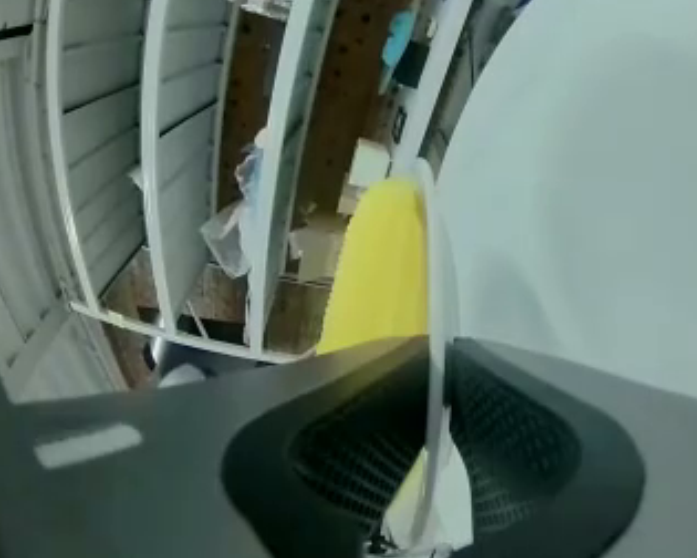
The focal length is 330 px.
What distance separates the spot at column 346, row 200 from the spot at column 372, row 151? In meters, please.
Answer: ~0.206 m
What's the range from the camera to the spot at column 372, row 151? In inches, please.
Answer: The spot at column 372, row 151 sits about 41.6 in away.
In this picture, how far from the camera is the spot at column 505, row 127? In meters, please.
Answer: I'd say 0.260 m.
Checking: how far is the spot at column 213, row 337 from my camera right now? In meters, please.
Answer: The depth is 1.748 m.
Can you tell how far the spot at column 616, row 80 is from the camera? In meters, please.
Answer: It's about 0.124 m away.
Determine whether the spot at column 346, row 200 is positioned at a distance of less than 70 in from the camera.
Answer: yes
